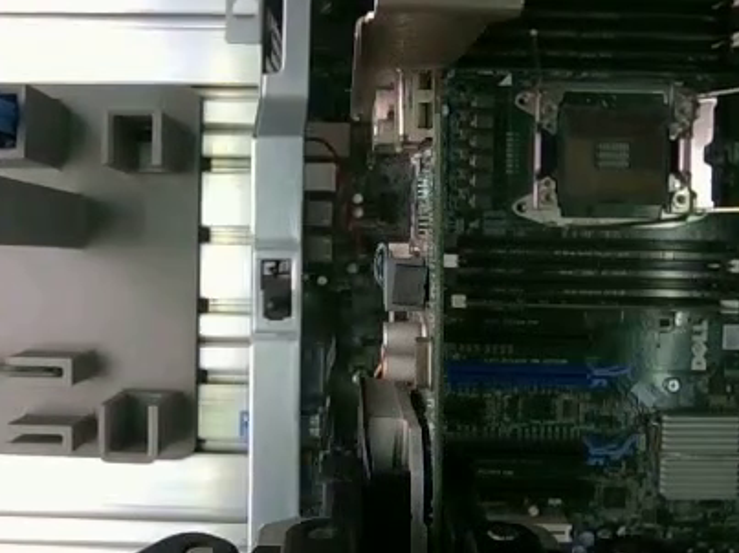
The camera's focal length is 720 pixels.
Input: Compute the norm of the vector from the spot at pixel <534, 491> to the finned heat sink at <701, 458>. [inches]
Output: roughly 3.5 in
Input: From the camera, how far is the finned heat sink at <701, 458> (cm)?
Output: About 37.9 cm from the camera.
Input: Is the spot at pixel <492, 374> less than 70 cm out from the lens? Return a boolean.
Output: True
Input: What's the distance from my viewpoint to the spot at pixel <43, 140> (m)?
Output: About 0.372 m.
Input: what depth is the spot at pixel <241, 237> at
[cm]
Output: About 40.2 cm.
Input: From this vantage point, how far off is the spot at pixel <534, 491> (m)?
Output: I'd estimate 0.384 m.
